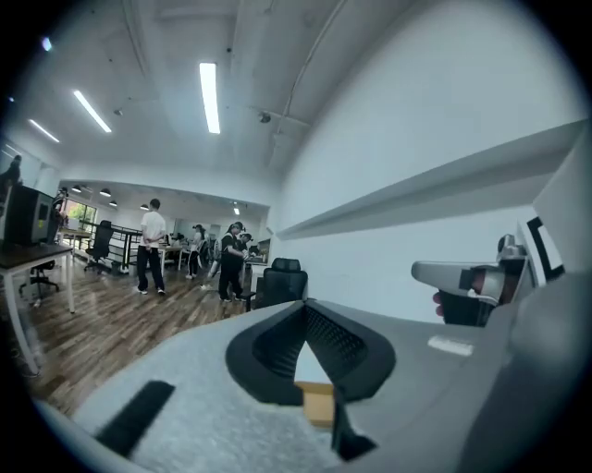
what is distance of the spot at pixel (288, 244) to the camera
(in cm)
It's 254.1 cm away.
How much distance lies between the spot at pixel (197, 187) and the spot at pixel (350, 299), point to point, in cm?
About 351.6 cm.
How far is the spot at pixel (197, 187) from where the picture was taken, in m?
The depth is 2.636 m.
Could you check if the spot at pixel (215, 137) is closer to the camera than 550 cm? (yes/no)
Yes
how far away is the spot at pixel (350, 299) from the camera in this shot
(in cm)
92.8 cm, roughly.
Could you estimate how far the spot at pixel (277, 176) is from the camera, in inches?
That's 128.4 in.
